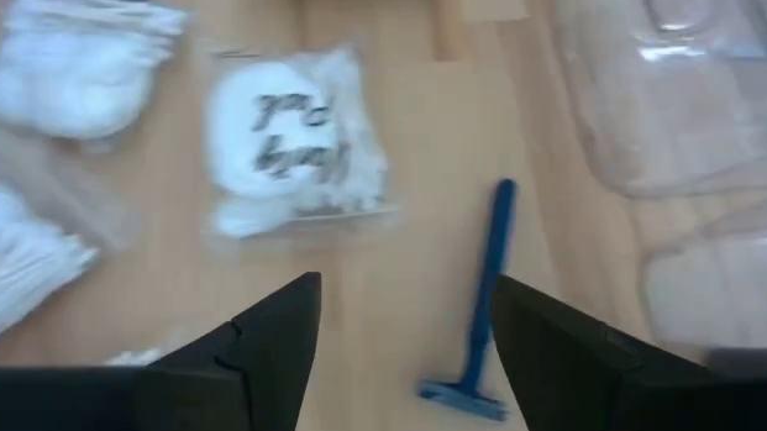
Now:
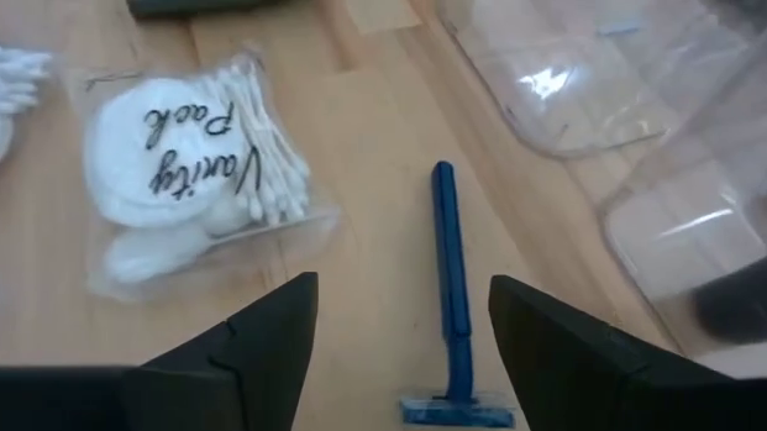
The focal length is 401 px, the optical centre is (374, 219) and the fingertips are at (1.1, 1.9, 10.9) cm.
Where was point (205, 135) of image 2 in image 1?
[305, 125]
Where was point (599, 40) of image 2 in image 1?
[717, 62]
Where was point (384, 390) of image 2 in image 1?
[408, 374]
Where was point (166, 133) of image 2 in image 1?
[271, 119]
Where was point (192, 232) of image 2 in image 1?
[283, 206]
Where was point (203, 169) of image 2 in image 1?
[298, 157]
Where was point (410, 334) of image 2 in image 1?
[439, 327]
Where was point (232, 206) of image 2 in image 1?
[318, 192]
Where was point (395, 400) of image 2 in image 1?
[416, 384]
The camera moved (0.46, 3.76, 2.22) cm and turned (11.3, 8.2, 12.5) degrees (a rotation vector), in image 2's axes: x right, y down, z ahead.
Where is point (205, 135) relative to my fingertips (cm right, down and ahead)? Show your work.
In image 1: (305, 125)
Lens distortion: small
With the camera's turn undone = (305, 125) rotated by (-11.3, -8.2, -12.5) degrees = (236, 227)
Shift in y = 227 - 135 = 92 px
Pixels from centre = 227 - 219 = 8 px
Depth = (focal length * move down - pixels from centre * move ahead) / shift = (401 * 3.76 - 8 * 2.22) / 92 = (1507.76 - 17.76) / 92 = 1490 / 92 = 16.2 cm
Right of the camera = (x - centre x) * depth / focal length = (205 - 374) * 16.2 / 401 = -6.8 cm
Down from the camera = (y - centre y) * depth / focal length = (135 - 219) * 16.2 / 401 = -3.4 cm
From the fingertips = (right, down, depth) - fingertips = (-6.8, -3.4, 16.2) - (1.1, 1.9, 10.9) = (-7.9, -5.3, 5.3) cm
Would closing now pinch that exact spot? no
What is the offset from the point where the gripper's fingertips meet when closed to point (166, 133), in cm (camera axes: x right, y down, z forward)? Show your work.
In image 1: (271, 119)
Lens distortion: small
With the camera's turn undone = (271, 119) rotated by (-11.3, -8.2, -12.5) degrees = (199, 228)
Shift in y = 228 - 133 = 95 px
Pixels from centre = 228 - 219 = 9 px
Depth = (focal length * move down - pixels from centre * move ahead) / shift = (401 * 3.76 - 9 * 2.22) / 95 = (1507.76 - 19.98) / 95 = 1487.78 / 95 = 15.7 cm
Right of the camera = (x - centre x) * depth / focal length = (166 - 374) * 15.7 / 401 = -8.1 cm
Down from the camera = (y - centre y) * depth / focal length = (133 - 219) * 15.7 / 401 = -3.4 cm
From the fingertips = (right, down, depth) - fingertips = (-8.1, -3.4, 15.7) - (1.1, 1.9, 10.9) = (-9.2, -5.3, 4.8) cm
Would closing now pinch that exact spot? no
